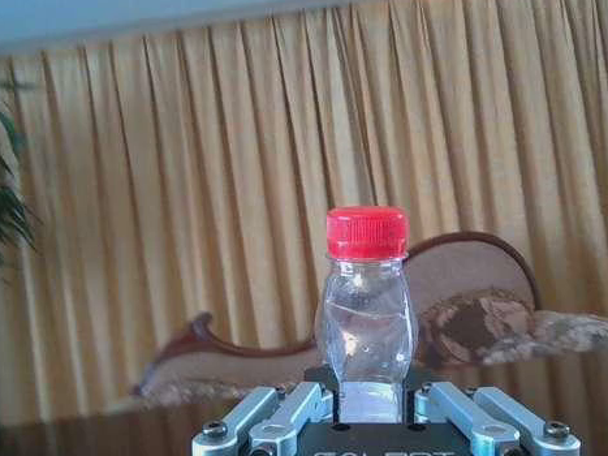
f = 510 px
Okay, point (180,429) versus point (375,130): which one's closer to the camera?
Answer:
point (180,429)
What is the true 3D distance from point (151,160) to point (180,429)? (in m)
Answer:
2.2 metres
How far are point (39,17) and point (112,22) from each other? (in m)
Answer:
0.3 metres
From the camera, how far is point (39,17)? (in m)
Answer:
2.4 metres
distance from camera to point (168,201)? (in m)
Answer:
2.7 metres
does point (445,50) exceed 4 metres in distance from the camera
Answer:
nope
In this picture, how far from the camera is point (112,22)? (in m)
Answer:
2.6 metres
